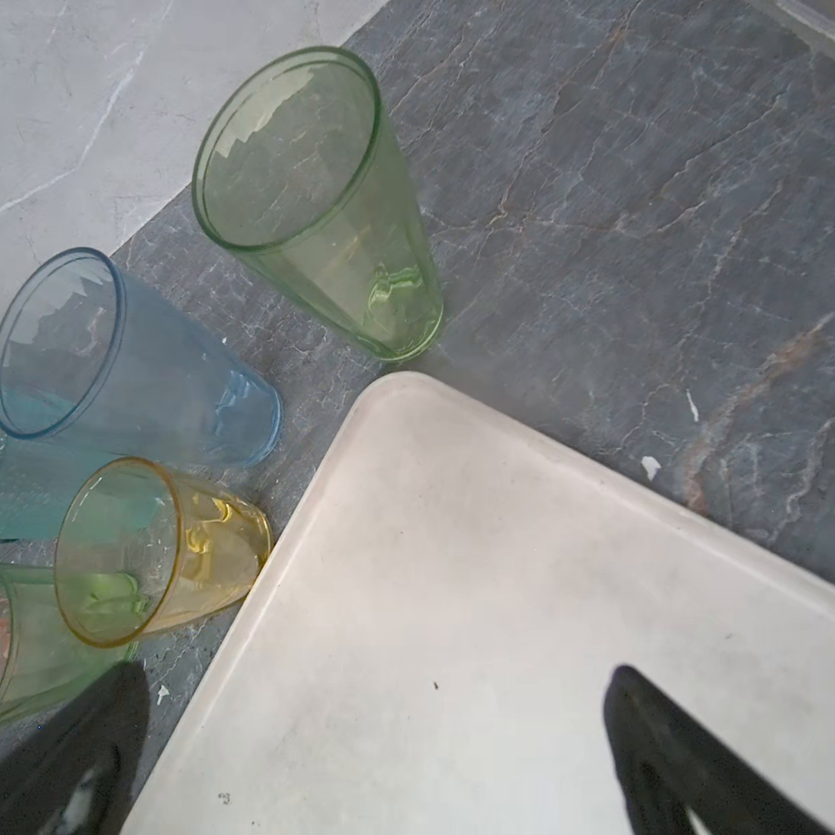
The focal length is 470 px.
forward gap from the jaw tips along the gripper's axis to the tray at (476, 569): 12.5 centimetres.
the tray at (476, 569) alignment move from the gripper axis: 4.9 centimetres right, 8.8 centimetres down.
